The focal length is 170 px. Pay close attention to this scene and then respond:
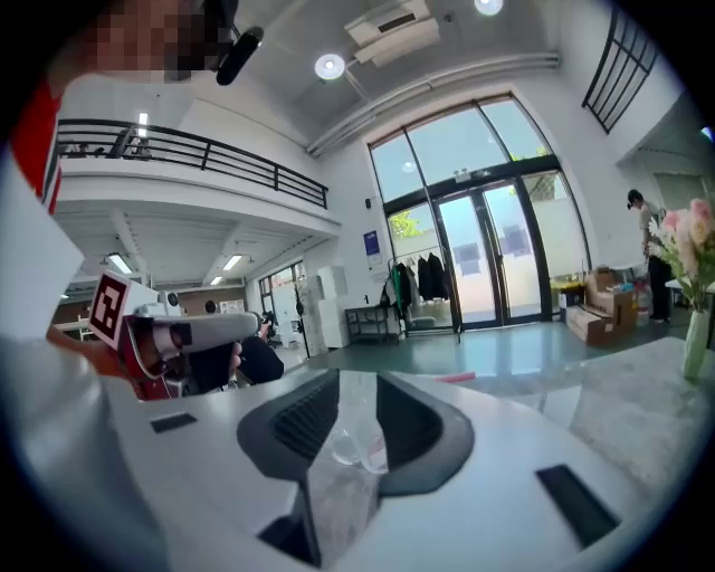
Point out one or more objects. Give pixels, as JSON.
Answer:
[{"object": "cup", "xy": [354, 448]}]

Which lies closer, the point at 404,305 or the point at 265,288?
the point at 404,305

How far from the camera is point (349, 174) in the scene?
3.314 metres

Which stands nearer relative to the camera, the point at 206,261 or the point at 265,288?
the point at 206,261

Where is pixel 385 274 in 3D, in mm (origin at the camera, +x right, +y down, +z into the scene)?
(466, -229, 3052)

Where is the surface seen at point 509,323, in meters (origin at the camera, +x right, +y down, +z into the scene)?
(2.500, 0.615, 2.237)

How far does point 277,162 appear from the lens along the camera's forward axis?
270.7 centimetres

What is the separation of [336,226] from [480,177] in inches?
116.62

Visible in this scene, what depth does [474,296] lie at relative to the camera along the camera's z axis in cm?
255.7

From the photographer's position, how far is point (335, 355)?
9.367ft

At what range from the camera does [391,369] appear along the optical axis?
198.7 centimetres

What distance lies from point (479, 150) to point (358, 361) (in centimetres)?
427.2

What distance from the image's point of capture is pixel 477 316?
254.3 centimetres

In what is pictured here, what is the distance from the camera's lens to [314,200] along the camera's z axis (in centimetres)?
337.6

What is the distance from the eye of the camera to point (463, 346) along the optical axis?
2091 millimetres

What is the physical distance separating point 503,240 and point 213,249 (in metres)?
5.782

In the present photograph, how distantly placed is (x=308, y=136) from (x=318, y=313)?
4.345 m

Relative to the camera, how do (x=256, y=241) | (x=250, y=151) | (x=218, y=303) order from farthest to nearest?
1. (x=218, y=303)
2. (x=256, y=241)
3. (x=250, y=151)
